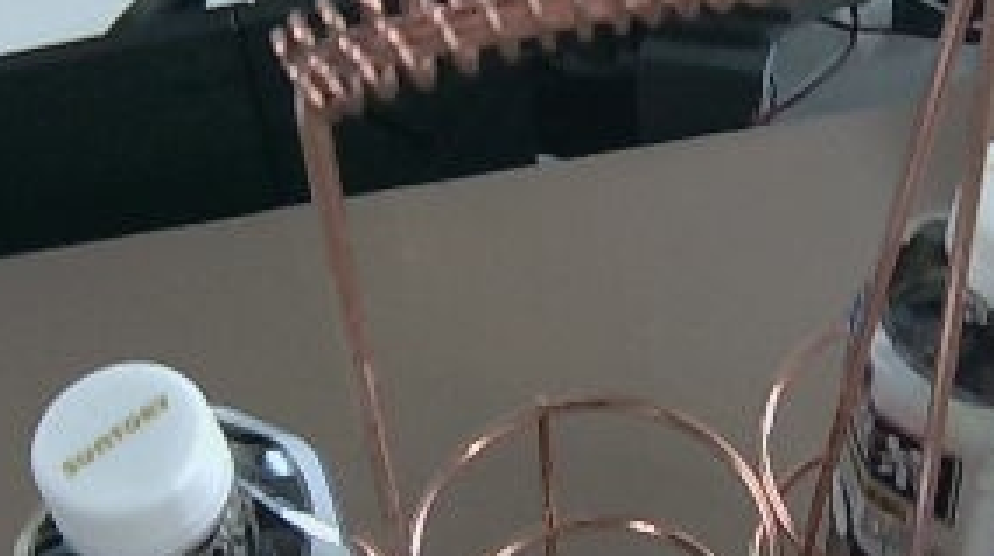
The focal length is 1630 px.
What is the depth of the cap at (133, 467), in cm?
27.8
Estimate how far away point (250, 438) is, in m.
0.310
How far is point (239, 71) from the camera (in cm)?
60.1
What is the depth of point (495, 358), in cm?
54.9
